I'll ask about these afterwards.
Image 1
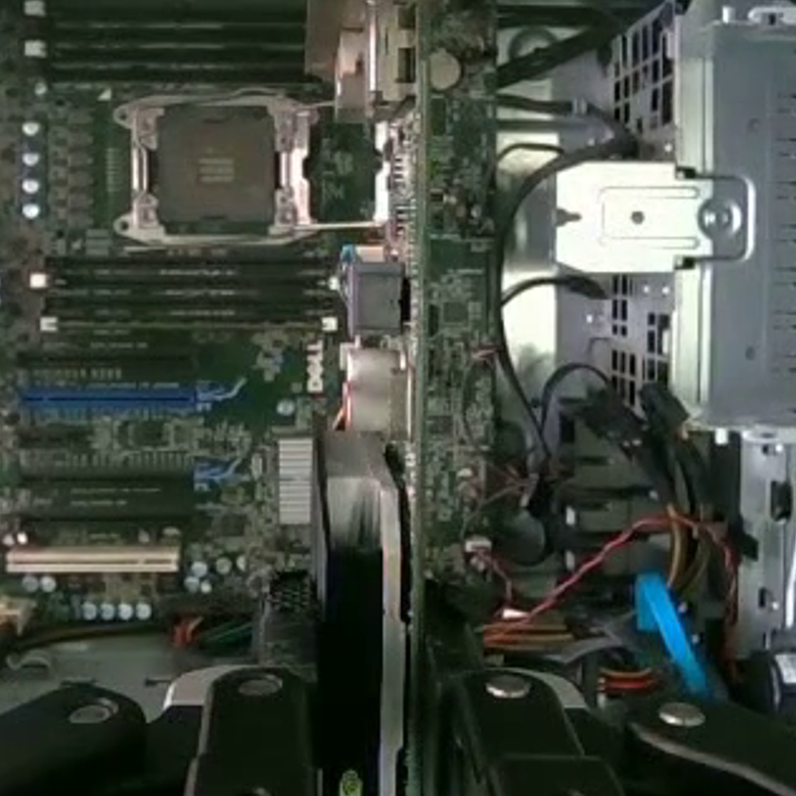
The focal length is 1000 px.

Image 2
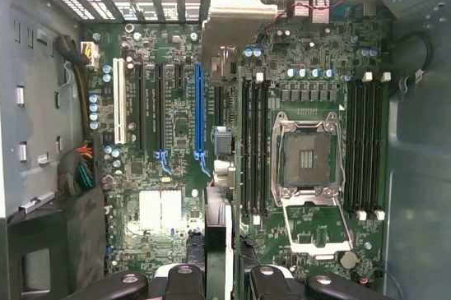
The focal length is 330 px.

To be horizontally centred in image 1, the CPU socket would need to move right.
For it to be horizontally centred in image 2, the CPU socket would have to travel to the left.
